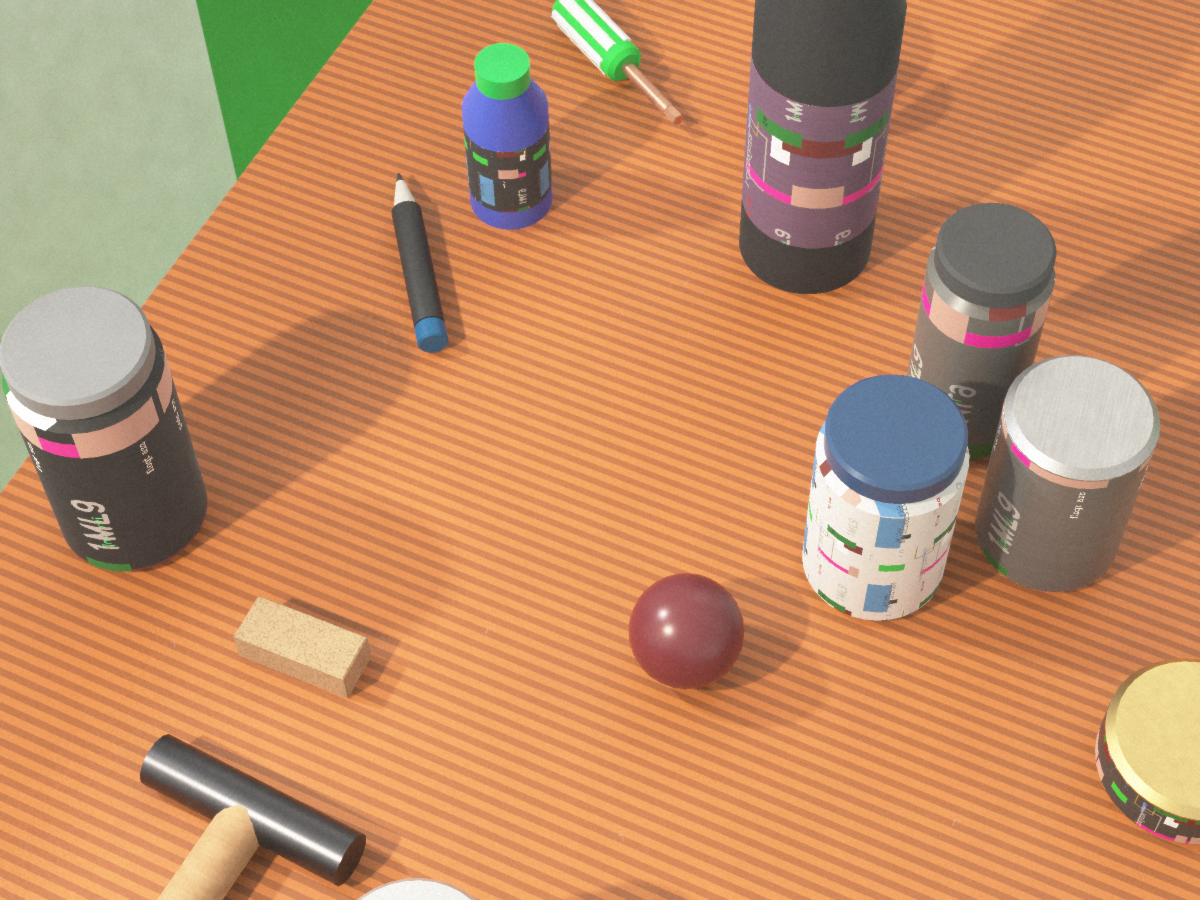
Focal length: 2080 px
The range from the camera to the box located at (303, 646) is 1026 mm.
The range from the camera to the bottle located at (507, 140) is 1144 mm.
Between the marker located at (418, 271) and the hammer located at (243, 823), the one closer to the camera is the hammer.
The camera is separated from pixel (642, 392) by 1138 mm.
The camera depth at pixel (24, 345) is 973 mm.
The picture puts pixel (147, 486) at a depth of 1019 mm.
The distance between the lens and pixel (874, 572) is 1011 mm.
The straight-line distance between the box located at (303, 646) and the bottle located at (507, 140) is 307 mm.
